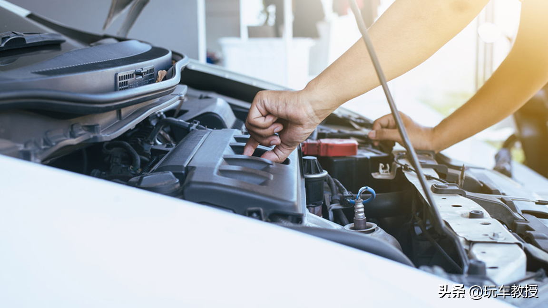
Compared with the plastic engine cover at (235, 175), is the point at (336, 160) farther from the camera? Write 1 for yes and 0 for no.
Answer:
1
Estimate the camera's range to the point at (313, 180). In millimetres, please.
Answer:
Roughly 1761 mm.
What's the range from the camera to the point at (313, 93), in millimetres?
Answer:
That's 1703 mm.
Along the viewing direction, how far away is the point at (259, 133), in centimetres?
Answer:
175.1 cm, roughly.
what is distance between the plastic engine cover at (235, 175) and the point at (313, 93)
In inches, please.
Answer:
Around 13.7 in.
